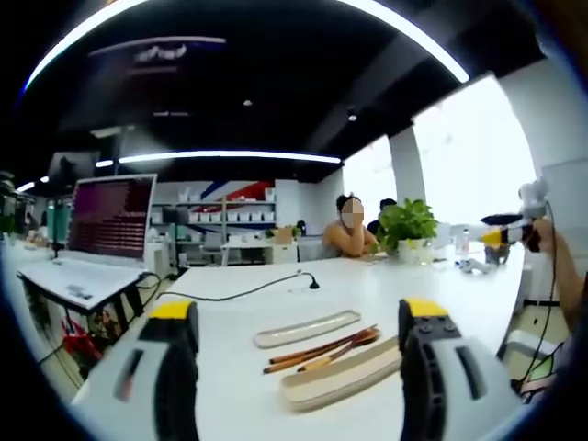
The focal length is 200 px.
I'm wondering how far the spot at pixel [329, 234] is from the case at [342, 375]. (in feet) Leave out the unit.
4.3
Is the spot at pixel [155, 196] at less than 20 feet from the camera?
yes
When you look at this photo, can you tell me which of the two, the spot at pixel [371, 186] or the case at [342, 375], is positioned farther away from the camera that took it?
spot at pixel [371, 186]
how far between the spot at pixel [315, 288] and the spot at pixel [371, 186]
(in feet) Leave out the unit.
11.1
